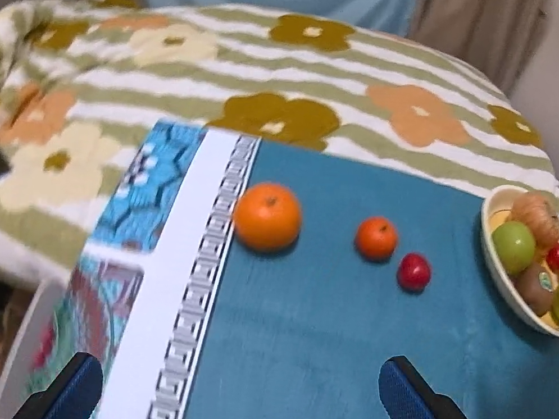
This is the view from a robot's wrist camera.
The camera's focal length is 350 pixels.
How wide is the orange at pixel (267,211), so I know how far to open the claw?
Answer:
Maybe 5.6 cm.
Looking at this photo, is the small red fruit at pixel (414,272) or the flowered striped blanket at pixel (36,117) farther from where the picture was taken?
Answer:
The flowered striped blanket is farther.
Camera distance of the orange at pixel (267,211)?
Answer:
The camera is 27.4 cm from the orange at pixel (267,211).
